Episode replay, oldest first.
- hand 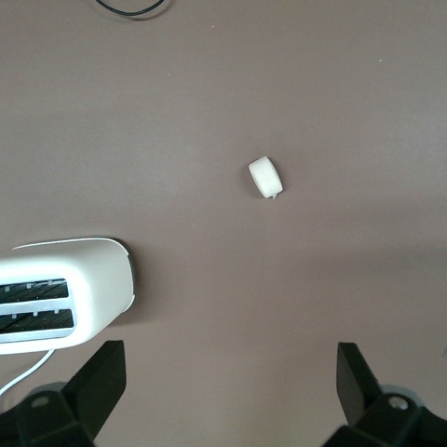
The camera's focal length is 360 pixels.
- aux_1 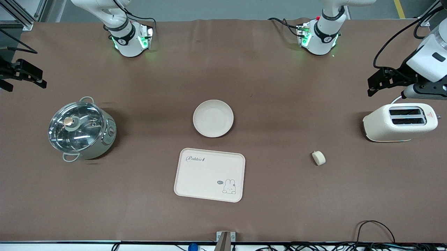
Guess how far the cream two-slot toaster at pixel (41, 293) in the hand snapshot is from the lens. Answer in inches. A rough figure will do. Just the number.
21
